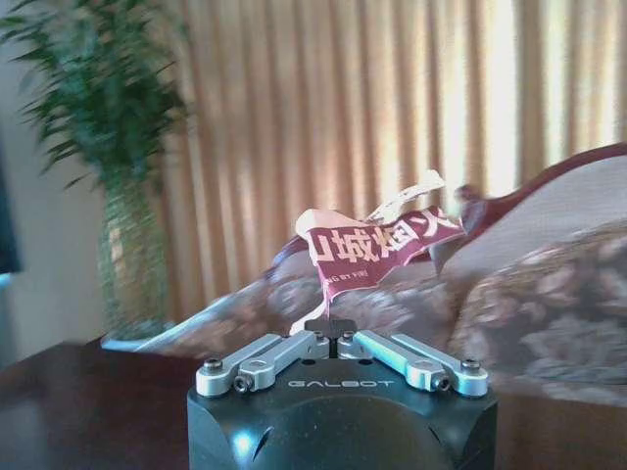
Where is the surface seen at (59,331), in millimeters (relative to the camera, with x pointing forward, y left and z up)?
(2432, 1598, -600)

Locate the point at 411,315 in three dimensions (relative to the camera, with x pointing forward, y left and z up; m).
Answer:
(1.337, -0.359, -0.272)

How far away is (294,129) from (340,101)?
0.309 metres

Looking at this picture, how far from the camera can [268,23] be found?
2.175 metres

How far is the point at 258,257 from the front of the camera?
8.029ft

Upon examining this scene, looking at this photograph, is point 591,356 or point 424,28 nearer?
point 591,356

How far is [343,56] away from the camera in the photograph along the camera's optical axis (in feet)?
6.775

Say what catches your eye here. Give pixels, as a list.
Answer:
- wrapper (377, 246)

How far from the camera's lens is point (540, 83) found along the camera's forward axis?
1811 mm

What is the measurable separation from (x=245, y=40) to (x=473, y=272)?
1815 mm

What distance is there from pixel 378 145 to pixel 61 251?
2.104 metres

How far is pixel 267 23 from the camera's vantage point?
7.143ft

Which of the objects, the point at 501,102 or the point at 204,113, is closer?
the point at 501,102

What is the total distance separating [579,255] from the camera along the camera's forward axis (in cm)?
114.0

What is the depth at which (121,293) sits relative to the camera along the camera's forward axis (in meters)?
1.827

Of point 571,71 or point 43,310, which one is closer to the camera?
point 571,71

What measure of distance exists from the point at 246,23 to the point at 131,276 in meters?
1.562

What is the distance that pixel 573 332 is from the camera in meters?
1.115
